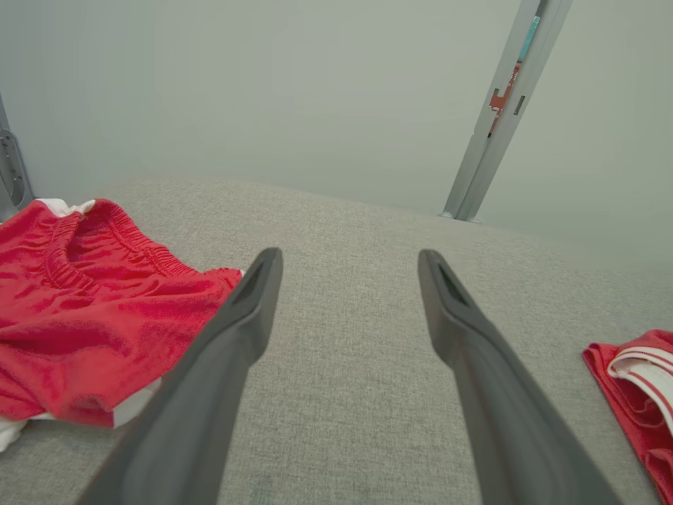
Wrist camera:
> distance from camera to pixel (359, 421)? Give it in cm. Spell it out.
twenty centimetres
> Relative to the camera, is pixel (76, 139) farther off than pixel (64, 41)? Yes or no?
yes
> distance camera pixel (287, 84)
Give it in cm. Spell it out.
sixty-three centimetres
> How far is pixel (106, 407) from me, looking through this camera? Give it in cm. Spell it out.
fourteen centimetres
> Is pixel (122, 280) at a shallower depth than pixel (280, 70)? Yes or no?
yes
